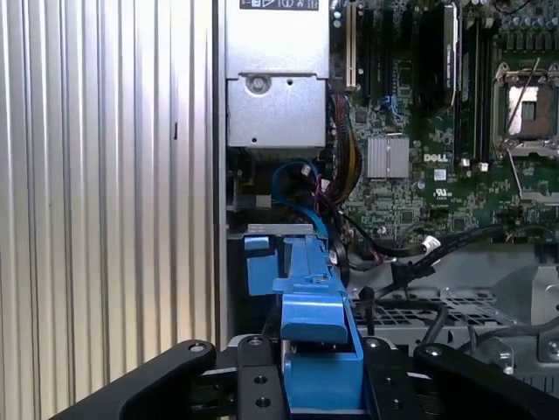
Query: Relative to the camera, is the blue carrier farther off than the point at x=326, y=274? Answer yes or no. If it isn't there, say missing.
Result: no
